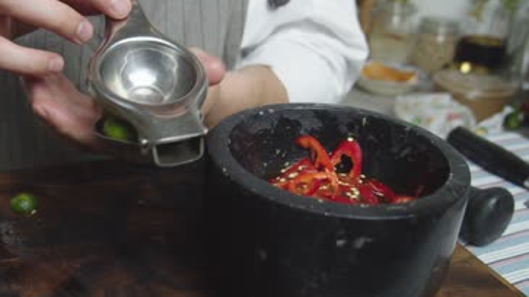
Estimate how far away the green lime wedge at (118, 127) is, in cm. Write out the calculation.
Edges: (102, 124), (135, 135)
True size ≈ 2.6 cm
Size in pixels = √((135 − 102)² + (135 − 124)²) = 35 px
Focal length ≈ 600 px
Depth = focal length × true size ÷ size in pixels = 600 × 2.6 ÷ 35 = 44.6 cm
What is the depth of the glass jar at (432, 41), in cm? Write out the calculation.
Edges: (442, 17), (428, 73)
True size ≈ 17.0 cm
Size in pixels = √((442 − 428)² + (73 − 17)²) = 58 px
Depth = focal length × true size ÷ size in pixels = 600 × 17.0 ÷ 58 = 175.9 cm
